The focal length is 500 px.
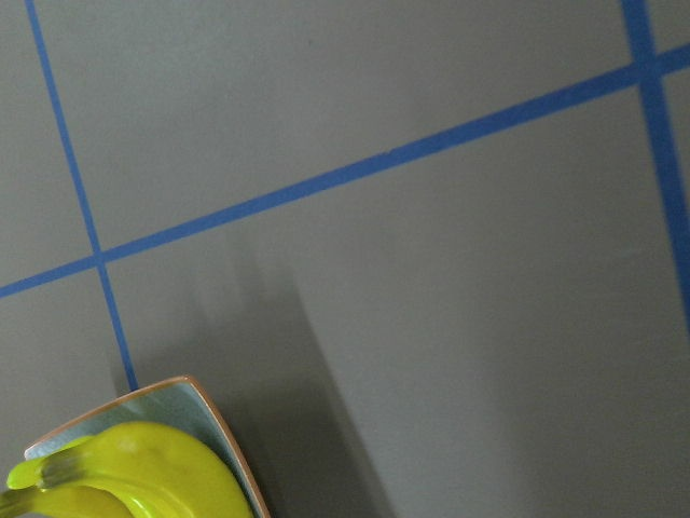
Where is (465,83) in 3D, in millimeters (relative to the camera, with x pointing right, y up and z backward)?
(66, 97, -275)

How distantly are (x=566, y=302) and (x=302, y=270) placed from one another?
6.49 inches

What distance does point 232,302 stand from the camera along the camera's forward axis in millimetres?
370

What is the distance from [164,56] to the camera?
36.0 centimetres

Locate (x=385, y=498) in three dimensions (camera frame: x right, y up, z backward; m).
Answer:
(0.027, -0.161, -0.340)

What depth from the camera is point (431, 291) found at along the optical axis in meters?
0.303

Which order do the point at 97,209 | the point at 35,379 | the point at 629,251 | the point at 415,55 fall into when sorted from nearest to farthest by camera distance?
the point at 629,251 < the point at 415,55 < the point at 97,209 < the point at 35,379

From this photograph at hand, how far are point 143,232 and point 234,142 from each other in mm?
114

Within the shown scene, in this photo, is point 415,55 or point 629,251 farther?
point 415,55

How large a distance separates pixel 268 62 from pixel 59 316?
310 millimetres

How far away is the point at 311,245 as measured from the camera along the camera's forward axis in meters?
0.334

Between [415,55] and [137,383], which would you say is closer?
[415,55]

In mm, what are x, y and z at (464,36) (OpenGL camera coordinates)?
(64, 122, -271)

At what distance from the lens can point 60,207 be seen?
435mm

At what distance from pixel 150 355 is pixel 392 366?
215 millimetres

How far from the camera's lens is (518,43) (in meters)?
0.260

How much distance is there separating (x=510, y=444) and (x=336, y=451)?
120mm

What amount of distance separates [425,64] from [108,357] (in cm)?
35.6

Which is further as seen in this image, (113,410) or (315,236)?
(113,410)

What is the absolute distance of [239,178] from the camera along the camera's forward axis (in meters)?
0.350

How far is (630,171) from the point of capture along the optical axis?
24.8 centimetres

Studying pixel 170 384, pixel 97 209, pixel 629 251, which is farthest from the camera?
pixel 97 209

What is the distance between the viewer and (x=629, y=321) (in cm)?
25.9
